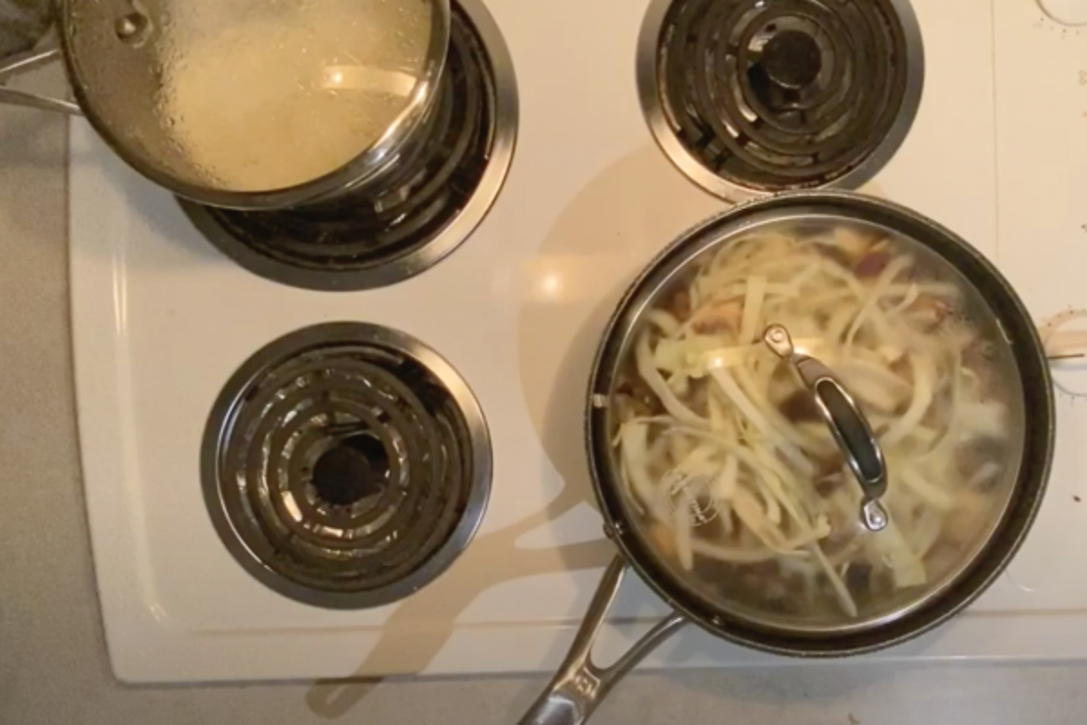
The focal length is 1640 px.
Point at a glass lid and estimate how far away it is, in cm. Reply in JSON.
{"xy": [816, 419], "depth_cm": 100.7}
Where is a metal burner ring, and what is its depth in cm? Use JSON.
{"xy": [346, 464], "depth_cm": 115.3}
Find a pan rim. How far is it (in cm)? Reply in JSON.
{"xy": [981, 560], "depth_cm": 102.7}
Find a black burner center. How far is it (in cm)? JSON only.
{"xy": [352, 470], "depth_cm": 115.3}
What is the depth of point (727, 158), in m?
1.16
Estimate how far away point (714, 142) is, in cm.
115.8
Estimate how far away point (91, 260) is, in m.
1.17
